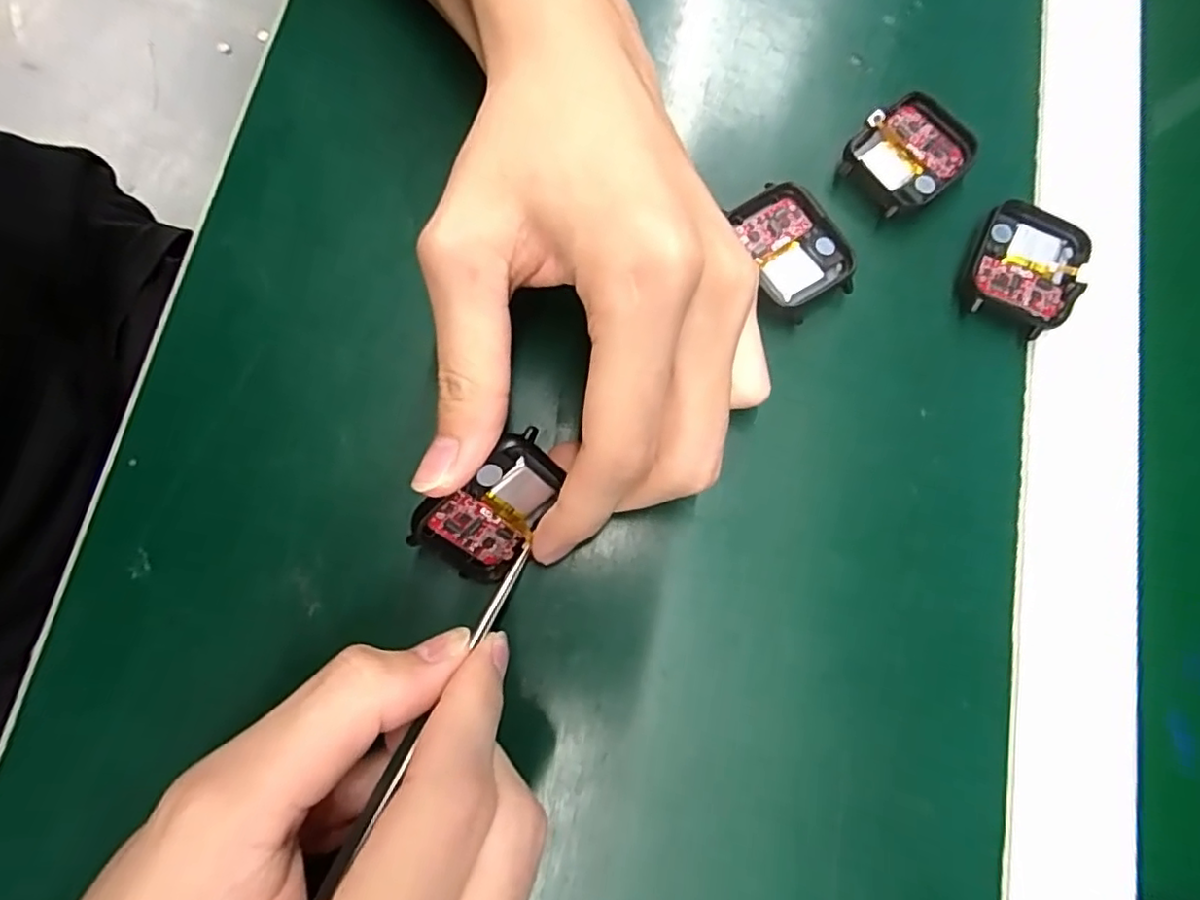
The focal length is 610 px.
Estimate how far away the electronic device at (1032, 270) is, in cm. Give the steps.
Endpoints: (1077, 226), (1026, 339)
Actual size ≈ 4.4 cm
Apparent size = sqrt((1077 - 1026)^2 + (339 - 226)^2) = 124 px
Distance from the camera = focal length * actual size / apparent size = 610 * 4.4 / 124 = 21.6 cm
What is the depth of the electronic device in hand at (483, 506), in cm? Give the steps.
Endpoints: (536, 427), (445, 562)
Actual size ≈ 4.9 cm
Apparent size = sqrt((536 - 445)^2 + (562 - 427)^2) = 163 px
Distance from the camera = focal length * actual size / apparent size = 610 * 4.9 / 163 = 18.3 cm
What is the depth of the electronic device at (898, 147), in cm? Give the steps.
Endpoints: (945, 109), (870, 198)
Actual size ≈ 4.3 cm
Apparent size = sqrt((945 - 870)^2 + (198 - 109)^2) = 116 px
Distance from the camera = focal length * actual size / apparent size = 610 * 4.3 / 116 = 22.6 cm
